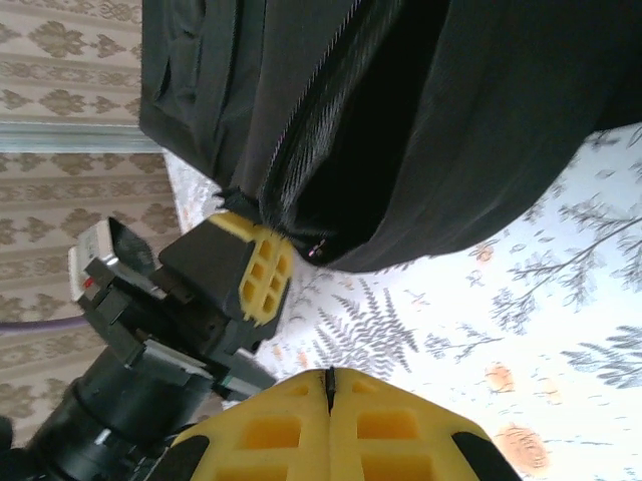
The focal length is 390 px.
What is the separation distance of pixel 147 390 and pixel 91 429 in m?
0.028

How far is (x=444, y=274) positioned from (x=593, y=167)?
0.098 metres

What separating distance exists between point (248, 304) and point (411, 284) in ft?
0.387

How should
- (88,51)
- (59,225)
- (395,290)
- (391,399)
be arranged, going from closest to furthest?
(391,399) → (395,290) → (88,51) → (59,225)

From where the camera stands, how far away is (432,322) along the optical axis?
24.9 centimetres

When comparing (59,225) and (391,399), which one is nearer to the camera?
(391,399)

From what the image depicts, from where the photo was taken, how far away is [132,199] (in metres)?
0.783

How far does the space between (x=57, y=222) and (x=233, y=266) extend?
677 mm

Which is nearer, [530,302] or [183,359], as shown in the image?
[183,359]

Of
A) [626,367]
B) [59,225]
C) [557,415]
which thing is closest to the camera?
[626,367]

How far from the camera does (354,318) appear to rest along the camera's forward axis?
12.51 inches

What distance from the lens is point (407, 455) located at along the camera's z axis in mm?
58

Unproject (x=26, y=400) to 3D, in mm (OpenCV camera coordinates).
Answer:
(-453, 244, 590)

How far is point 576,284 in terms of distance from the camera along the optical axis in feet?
0.577

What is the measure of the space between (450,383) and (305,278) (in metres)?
0.172

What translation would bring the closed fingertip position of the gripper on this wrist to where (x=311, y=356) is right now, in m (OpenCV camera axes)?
(-0.013, 0.078, 0.291)

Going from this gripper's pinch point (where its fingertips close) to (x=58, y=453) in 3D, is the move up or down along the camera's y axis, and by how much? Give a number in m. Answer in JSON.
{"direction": "down", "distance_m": 0.057}

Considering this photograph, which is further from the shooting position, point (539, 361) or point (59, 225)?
point (59, 225)

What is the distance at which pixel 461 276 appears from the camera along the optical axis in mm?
227

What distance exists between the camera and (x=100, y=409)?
6.76 inches

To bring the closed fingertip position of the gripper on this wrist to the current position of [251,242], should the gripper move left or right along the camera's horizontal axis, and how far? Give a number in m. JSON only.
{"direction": "left", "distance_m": 0.037}

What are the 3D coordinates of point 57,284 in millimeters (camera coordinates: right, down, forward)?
(-458, 76, 666)

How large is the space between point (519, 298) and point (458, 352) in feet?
0.182

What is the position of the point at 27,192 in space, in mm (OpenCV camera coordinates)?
(-533, -85, 695)

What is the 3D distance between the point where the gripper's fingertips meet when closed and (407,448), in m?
0.037

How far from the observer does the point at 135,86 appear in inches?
28.00

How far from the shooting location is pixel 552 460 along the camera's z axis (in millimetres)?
195
